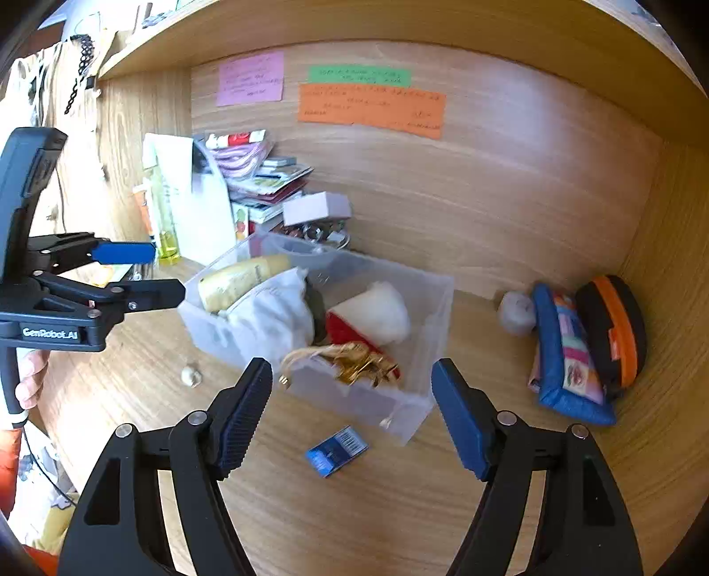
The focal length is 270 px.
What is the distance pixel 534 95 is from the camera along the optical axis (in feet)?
0.67

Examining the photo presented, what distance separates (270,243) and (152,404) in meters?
0.25

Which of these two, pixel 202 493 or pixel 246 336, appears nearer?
pixel 202 493

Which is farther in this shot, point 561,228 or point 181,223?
point 181,223

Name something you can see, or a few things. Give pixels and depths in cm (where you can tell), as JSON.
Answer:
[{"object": "matching back panel", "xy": [488, 177], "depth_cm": 29.5}, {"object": "shelf", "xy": [354, 21]}]

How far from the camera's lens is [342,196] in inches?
14.76

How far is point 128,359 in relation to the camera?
24.5 centimetres

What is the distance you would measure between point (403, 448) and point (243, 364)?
17.1cm

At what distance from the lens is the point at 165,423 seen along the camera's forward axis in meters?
0.20

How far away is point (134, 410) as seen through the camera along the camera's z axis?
0.20 meters

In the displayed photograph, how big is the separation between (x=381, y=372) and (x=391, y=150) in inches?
11.41

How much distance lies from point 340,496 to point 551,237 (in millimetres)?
388

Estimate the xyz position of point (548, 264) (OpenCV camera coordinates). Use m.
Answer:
(0.283, -0.042, 0.315)

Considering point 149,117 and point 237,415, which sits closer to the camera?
point 237,415

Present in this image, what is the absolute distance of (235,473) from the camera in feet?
0.59

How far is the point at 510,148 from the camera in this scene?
260 millimetres

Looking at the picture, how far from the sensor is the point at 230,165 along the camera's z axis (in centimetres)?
32.1

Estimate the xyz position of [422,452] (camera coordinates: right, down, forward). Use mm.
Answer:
(65, 141, 209)
